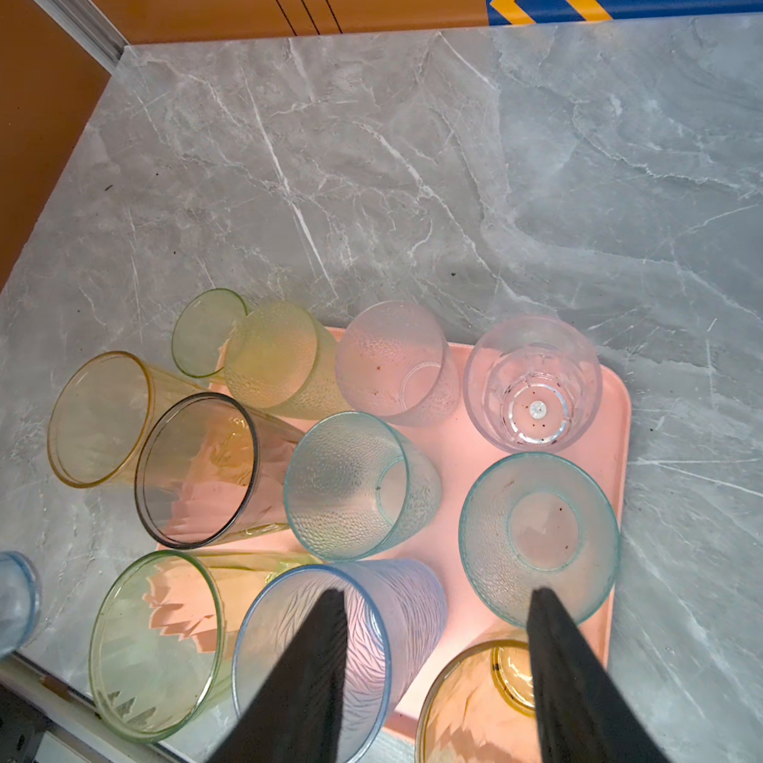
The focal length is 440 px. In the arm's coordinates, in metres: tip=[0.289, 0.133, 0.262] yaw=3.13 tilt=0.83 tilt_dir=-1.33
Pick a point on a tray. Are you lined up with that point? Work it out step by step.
Tray: at (460, 451)
Where the gripper would land, going straight down: (516, 566)
Error right in the picture ≈ -0.054 m
Error up in the picture ≈ 0.072 m
Picture right, in the arm's axes = (cos(yaw), sin(yaw)) = (cos(3.13), sin(3.13)) = (-1.000, 0.012)
Picture up, in the arm's axes = (-sin(yaw), cos(yaw)) = (-0.012, -1.000)
Move = error right * picture right + error up * picture up = -0.054 * (-1.000, 0.012) + 0.072 * (-0.012, -1.000) = (0.053, -0.073) m
Goal = tip + move = (0.289, 0.133) + (0.053, -0.073) = (0.342, 0.060) m
Length of the move = sqrt(0.053^2 + (-0.073)^2) = 0.090 m
Lined up (within 0.02 m)? 0.090 >= 0.02, so no
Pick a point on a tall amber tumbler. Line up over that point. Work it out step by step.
Tall amber tumbler: at (116, 397)
Where the gripper would land, going straight down: (516, 566)
Error right in the picture ≈ -0.259 m
Error up in the picture ≈ 0.091 m
Picture right, in the arm's axes = (cos(yaw), sin(yaw)) = (cos(3.13), sin(3.13)) = (-1.000, 0.012)
Picture up, in the arm's axes = (-sin(yaw), cos(yaw)) = (-0.012, -1.000)
Move = error right * picture right + error up * picture up = -0.259 * (-1.000, 0.012) + 0.091 * (-0.012, -1.000) = (0.258, -0.094) m
Goal = tip + move = (0.289, 0.133) + (0.258, -0.094) = (0.547, 0.039) m
Length of the move = sqrt(0.258^2 + (-0.094)^2) = 0.275 m
Lined up before moving (within 0.02 m)? 0.275 >= 0.02, so no
